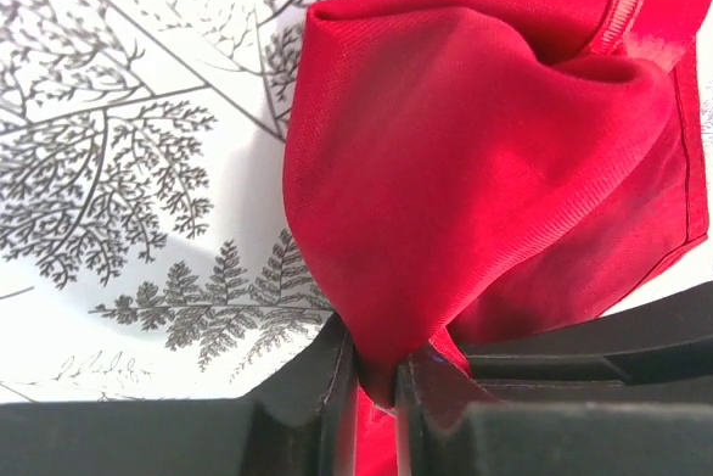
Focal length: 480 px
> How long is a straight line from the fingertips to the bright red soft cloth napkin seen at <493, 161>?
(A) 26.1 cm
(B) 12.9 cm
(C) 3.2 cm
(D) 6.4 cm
(D)
